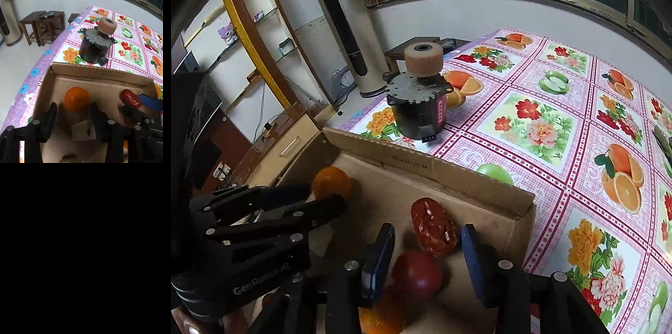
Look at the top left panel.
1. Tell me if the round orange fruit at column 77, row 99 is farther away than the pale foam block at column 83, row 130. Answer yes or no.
Yes.
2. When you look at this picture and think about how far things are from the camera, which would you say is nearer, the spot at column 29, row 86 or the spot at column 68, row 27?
The spot at column 29, row 86.
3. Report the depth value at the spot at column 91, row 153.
11 centimeters.
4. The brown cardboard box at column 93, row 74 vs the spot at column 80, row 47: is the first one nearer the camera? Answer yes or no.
Yes.
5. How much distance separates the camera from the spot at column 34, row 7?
95 centimeters.
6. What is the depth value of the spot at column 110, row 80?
16 centimeters.
